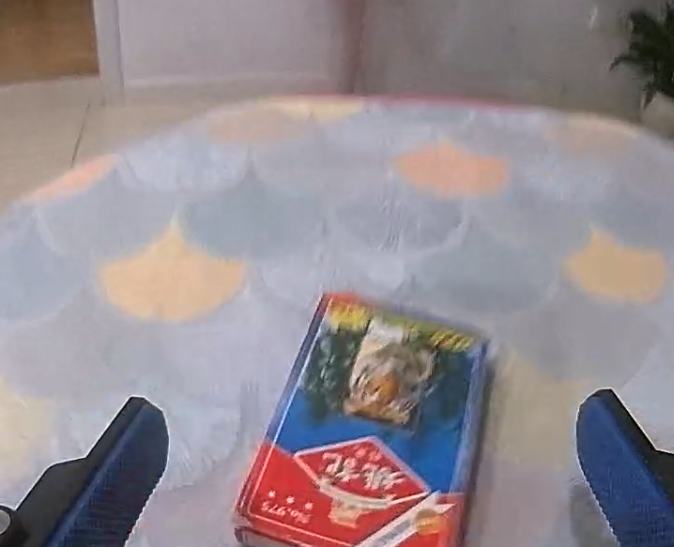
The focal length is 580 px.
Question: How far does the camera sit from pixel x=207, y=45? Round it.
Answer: That's 1.61 meters.

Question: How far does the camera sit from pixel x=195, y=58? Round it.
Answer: That's 1.64 meters.

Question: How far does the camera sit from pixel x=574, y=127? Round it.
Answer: That's 0.34 meters.

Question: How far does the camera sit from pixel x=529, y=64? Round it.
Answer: That's 1.86 meters.

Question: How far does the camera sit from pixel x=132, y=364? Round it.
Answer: That's 0.20 meters.

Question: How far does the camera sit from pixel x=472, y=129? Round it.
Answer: That's 0.32 meters.

